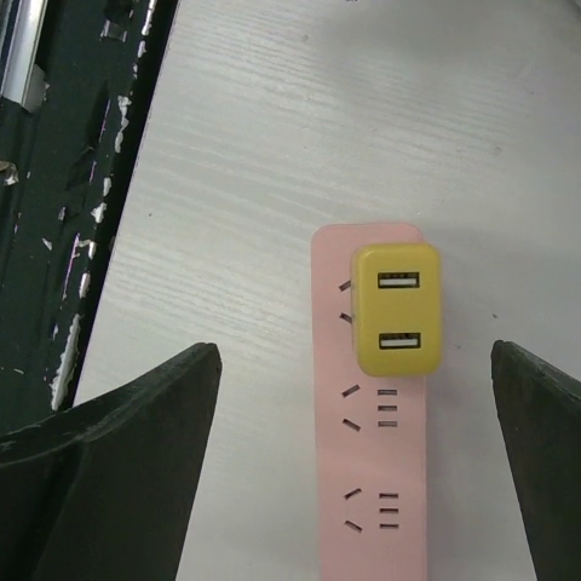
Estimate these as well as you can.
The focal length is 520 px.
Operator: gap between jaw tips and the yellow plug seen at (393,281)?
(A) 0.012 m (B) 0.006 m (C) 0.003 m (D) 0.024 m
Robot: D
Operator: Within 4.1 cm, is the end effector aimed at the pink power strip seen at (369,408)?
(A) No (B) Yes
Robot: A
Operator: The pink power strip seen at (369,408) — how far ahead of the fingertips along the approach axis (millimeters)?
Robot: 12 mm
